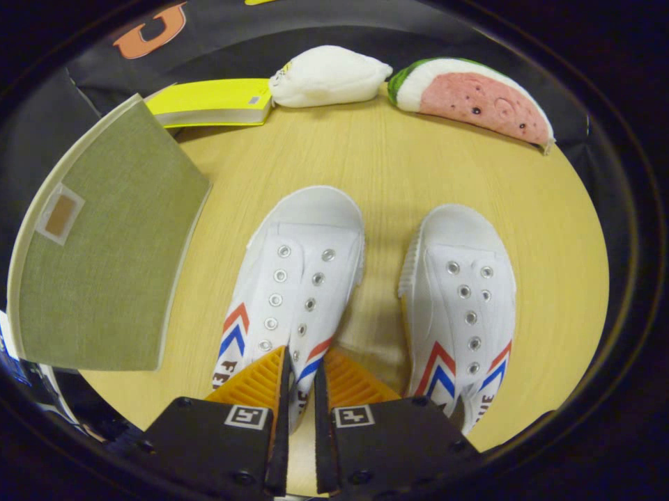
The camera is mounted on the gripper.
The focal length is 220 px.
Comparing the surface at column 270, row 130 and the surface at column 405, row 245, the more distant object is the surface at column 270, row 130.
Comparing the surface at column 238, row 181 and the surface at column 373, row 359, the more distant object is the surface at column 238, row 181.
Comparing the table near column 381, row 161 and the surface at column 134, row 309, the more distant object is the table near column 381, row 161.
